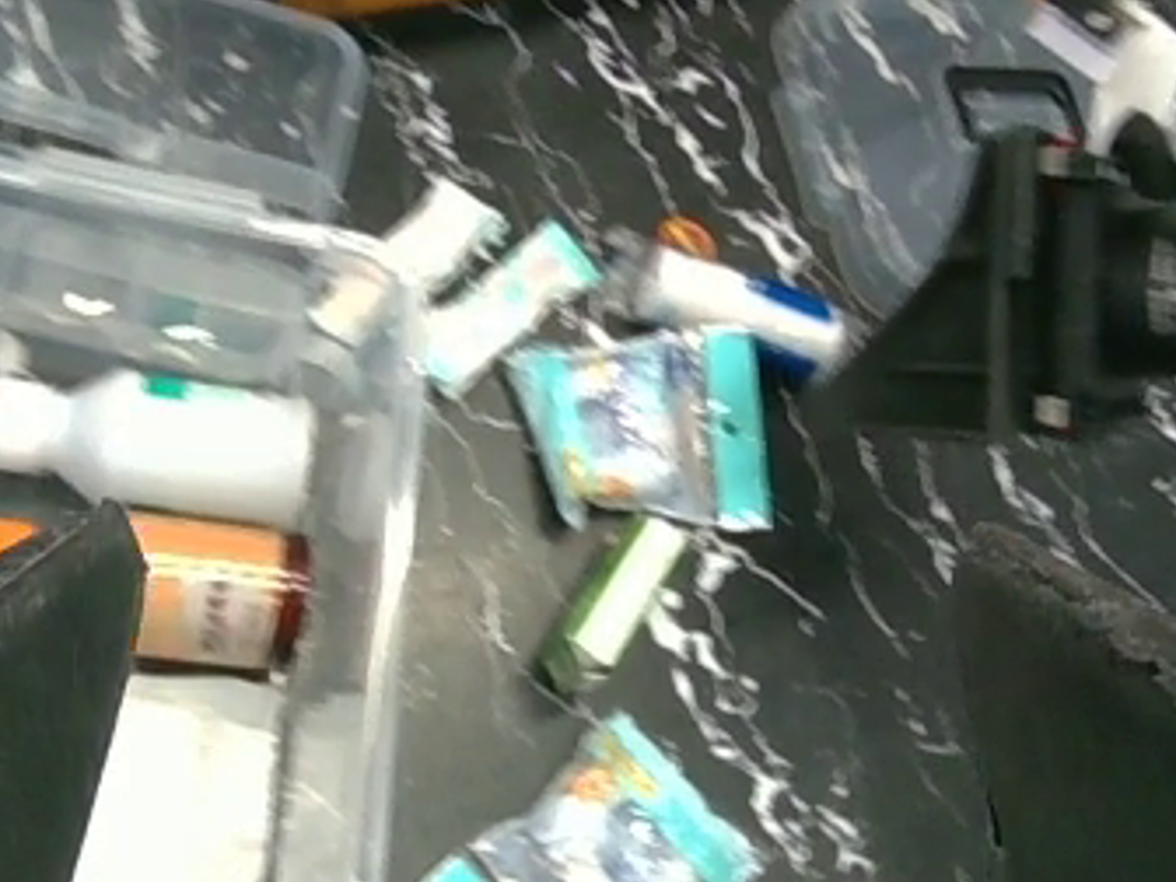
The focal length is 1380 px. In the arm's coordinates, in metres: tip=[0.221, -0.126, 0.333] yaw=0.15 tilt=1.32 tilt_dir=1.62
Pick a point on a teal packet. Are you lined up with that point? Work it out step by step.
Teal packet: pixel (642, 425)
Spot straight below the gripper: (160, 829)
Gap right in the picture: about 0.158 m
Gap up in the picture: about 0.153 m
Picture right, in the arm's axes = (cos(yaw), sin(yaw)) = (cos(0.15), sin(0.15)) = (0.989, 0.149)
Picture up, in the arm's axes = (-sin(yaw), cos(yaw)) = (-0.149, 0.989)
Move = gap right * picture right + gap up * picture up = 0.158 * (0.989, 0.149) + 0.153 * (-0.149, 0.989) = (0.133, 0.175) m
New position = tip + move = (0.221, -0.126) + (0.133, 0.175) = (0.354, 0.049) m
Distance to move = sqrt(0.133^2 + 0.175^2) = 0.220 m
Lined up (within 0.02 m)? 0.220 >= 0.02, so no
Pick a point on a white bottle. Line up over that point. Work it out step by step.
White bottle: pixel (176, 446)
Spot straight below the gripper: (160, 829)
Gap right in the picture: about -0.013 m
Gap up in the picture: about 0.111 m
Picture right, in the arm's axes = (cos(yaw), sin(yaw)) = (cos(0.15), sin(0.15)) = (0.989, 0.149)
Picture up, in the arm's axes = (-sin(yaw), cos(yaw)) = (-0.149, 0.989)
Move = gap right * picture right + gap up * picture up = -0.013 * (0.989, 0.149) + 0.111 * (-0.149, 0.989) = (-0.029, 0.108) m
New position = tip + move = (0.221, -0.126) + (-0.029, 0.108) = (0.192, -0.018) m
Distance to move = sqrt((-0.029)^2 + 0.108^2) = 0.112 m
Lined up to begin with (within 0.02 m)? 0.112 >= 0.02, so no
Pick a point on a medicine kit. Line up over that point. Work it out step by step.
Medicine kit: pixel (29, 166)
Spot straight below the gripper: (160, 829)
Gap right in the picture: about -0.068 m
Gap up in the picture: about 0.155 m
Picture right, in the arm's axes = (cos(yaw), sin(yaw)) = (cos(0.15), sin(0.15)) = (0.989, 0.149)
Picture up, in the arm's axes = (-sin(yaw), cos(yaw)) = (-0.149, 0.989)
Move = gap right * picture right + gap up * picture up = -0.068 * (0.989, 0.149) + 0.155 * (-0.149, 0.989) = (-0.090, 0.143) m
New position = tip + move = (0.221, -0.126) + (-0.090, 0.143) = (0.131, 0.017) m
Distance to move = sqrt((-0.090)^2 + 0.143^2) = 0.169 m
Lined up to begin with (within 0.02 m)? 0.169 >= 0.02, so no
